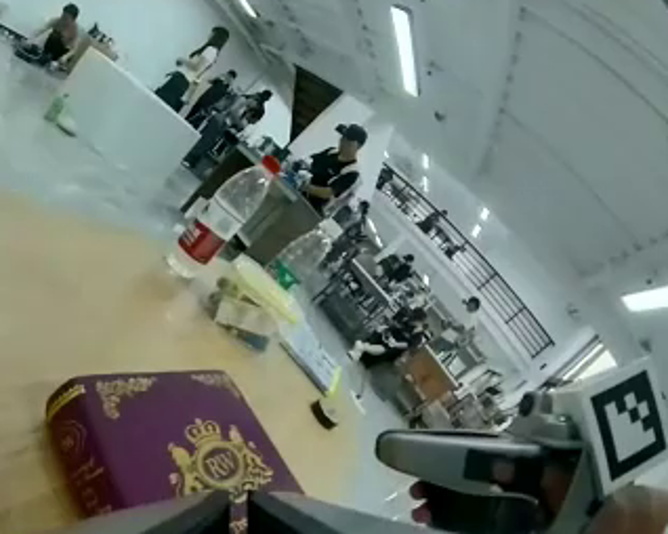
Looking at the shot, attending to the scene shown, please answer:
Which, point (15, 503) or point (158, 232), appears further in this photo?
point (158, 232)

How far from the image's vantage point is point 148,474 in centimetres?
12.0

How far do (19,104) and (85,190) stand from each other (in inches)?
44.00

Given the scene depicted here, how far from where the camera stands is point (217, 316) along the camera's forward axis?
428 millimetres

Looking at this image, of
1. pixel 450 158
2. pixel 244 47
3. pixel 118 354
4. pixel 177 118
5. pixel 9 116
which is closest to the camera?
pixel 118 354

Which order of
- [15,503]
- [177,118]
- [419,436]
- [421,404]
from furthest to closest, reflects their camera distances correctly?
[421,404]
[177,118]
[419,436]
[15,503]

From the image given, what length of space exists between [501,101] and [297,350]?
3475mm

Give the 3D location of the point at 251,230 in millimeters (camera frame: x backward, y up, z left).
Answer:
(-2455, 303, 635)

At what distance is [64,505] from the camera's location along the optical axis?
0.311ft

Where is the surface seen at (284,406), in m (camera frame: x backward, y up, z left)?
(-0.412, -0.196, 0.064)

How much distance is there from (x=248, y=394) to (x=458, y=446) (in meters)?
0.267

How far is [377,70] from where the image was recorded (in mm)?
4357

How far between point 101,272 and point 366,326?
411.8 cm

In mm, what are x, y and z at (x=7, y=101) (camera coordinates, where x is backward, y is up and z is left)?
(-1339, 1269, 1983)

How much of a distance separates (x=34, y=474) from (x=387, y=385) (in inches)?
154.74

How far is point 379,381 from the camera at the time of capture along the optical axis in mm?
3655

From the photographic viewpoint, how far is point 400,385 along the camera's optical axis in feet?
12.673

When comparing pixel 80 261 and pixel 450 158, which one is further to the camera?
pixel 450 158

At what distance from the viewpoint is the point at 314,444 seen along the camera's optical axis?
1.320 feet

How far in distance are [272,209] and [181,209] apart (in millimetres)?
790

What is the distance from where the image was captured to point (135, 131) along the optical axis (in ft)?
6.731

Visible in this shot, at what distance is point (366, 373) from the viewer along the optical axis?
363.7 cm
